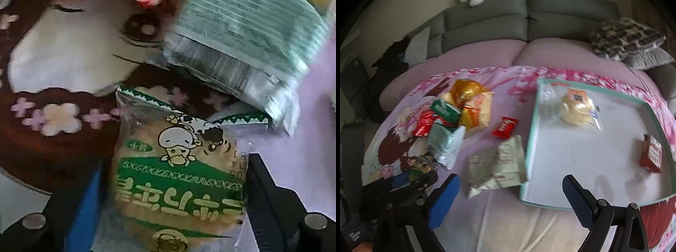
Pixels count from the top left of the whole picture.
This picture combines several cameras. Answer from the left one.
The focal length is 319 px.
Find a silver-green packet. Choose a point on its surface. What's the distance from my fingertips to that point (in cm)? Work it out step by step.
Where the fingertips would meet: pixel (170, 163), depth ≈ 13.1 cm
Silver-green packet: pixel (243, 39), depth ≈ 12.4 cm
Forward = object depth − fingertip depth = 12.4 − 13.1 = -0.7 cm
Right of the fingertips ≈ 2.9 cm
Down from the fingertips ≈ -5.1 cm
Straight-line distance = √(forward² + right² + down²) = √((-0.7)² + 2.9² + (-5.1)²) = 5.9 cm
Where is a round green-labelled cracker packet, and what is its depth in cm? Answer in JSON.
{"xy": [178, 187], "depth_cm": 10.1}
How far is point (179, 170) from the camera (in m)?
0.105
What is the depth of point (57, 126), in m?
0.130
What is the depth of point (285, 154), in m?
0.132
